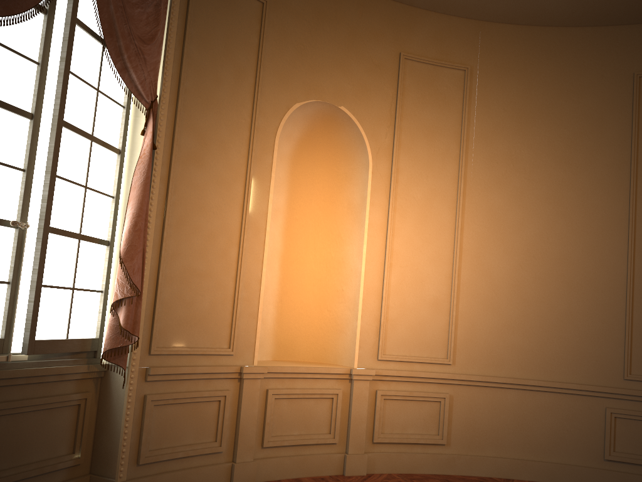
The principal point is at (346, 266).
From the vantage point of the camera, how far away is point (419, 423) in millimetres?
4962

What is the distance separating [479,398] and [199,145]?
3.25 metres

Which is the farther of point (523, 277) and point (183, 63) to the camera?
point (523, 277)

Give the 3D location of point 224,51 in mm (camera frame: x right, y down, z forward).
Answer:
(-917, -1606, 4158)

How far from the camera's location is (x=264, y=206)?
441cm

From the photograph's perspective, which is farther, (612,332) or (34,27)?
(612,332)

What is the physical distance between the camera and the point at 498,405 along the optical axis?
5057 mm

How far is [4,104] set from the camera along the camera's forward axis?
2.98 metres

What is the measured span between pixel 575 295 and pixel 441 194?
5.05ft

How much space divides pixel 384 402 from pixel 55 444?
8.49 feet

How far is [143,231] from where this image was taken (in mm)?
3542

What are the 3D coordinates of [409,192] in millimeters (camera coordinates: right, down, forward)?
(577, -680, 5090)

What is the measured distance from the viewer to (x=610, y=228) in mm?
5087

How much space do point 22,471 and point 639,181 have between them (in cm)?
526

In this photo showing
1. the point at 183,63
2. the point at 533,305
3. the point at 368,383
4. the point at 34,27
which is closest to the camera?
the point at 34,27

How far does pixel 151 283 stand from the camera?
145 inches

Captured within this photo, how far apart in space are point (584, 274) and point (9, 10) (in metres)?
4.71

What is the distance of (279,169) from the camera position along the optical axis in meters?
4.95

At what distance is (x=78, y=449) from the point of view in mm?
3515

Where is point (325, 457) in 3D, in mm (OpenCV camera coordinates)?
(-179, 1578, 4609)

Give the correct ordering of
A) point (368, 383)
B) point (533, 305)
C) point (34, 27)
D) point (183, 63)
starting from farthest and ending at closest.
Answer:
point (533, 305), point (368, 383), point (183, 63), point (34, 27)

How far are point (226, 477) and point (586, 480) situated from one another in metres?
3.11

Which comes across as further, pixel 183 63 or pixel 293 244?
pixel 293 244
